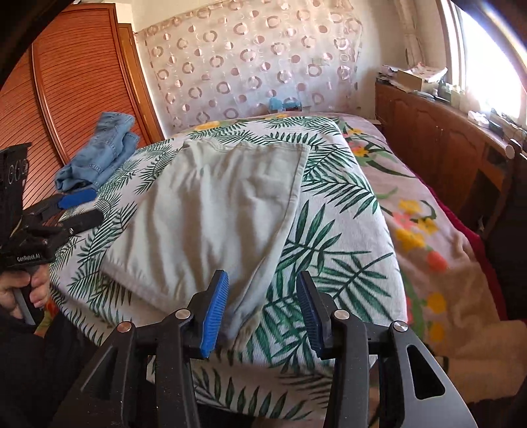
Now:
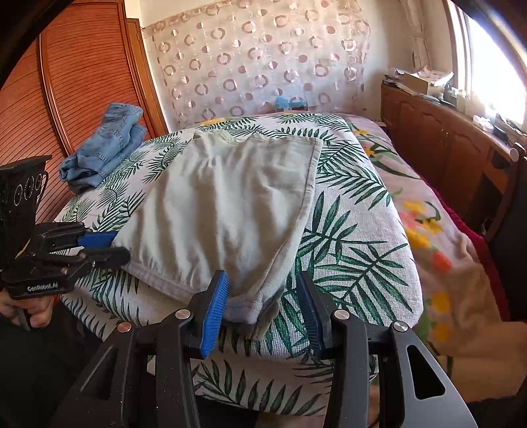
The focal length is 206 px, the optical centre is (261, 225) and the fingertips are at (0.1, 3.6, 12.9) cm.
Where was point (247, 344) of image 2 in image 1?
[230, 355]
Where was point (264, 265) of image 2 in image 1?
[244, 281]
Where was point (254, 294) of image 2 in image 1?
[233, 311]
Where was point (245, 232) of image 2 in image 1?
[228, 246]
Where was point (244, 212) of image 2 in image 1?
[228, 225]
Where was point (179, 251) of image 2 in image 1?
[166, 264]
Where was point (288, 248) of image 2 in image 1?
[267, 263]
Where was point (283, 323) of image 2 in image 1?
[263, 335]
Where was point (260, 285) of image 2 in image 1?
[239, 302]
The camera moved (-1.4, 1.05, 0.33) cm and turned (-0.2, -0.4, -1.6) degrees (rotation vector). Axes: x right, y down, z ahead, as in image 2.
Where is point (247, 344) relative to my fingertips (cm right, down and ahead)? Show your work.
Match in image 1: (230, 355)
Lens distortion: too large to triangulate
Depth ≈ 11.8 cm
Right of the camera ≈ -0.9 cm
Down from the camera ≈ 7.7 cm
From the fingertips = (right, down, depth) − fingertips = (-0.9, 7.7, 11.8) − (0.1, 3.6, 12.9) = (-1.0, 4.1, -1.1) cm
Between the fingers? no
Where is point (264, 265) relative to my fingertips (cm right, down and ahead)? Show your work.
Match in image 1: (244, 281)
Lens distortion: small
Without the rotation = (244, 281) rotated by (0.2, 0.4, 1.6) degrees = (244, 280)
Shift in x = 244 − 264 = -20 px
Pixels from centre = 244 − 261 = -17 px
Depth = (focal length × move right − pixels from centre × move ahead) / shift = (206 × (-1.4) − (-17) × 0.33) / (-20) = (-288.4 − (-5.61)) / (-20) = -282.79 / (-20) = 14.1 cm
Right of the camera = (x − centre x) × depth / focal length = (264 − 261) × 14.1 / 206 = 0.2 cm
Down from the camera = (y − centre y) × depth / focal length = (265 − 225) × 14.1 / 206 = 2.7 cm
From the fingertips = (right, down, depth) − fingertips = (0.2, 2.7, 14.1) − (0.1, 3.6, 12.9) = (0.1, -0.9, 1.2) cm
Between the fingers? maybe
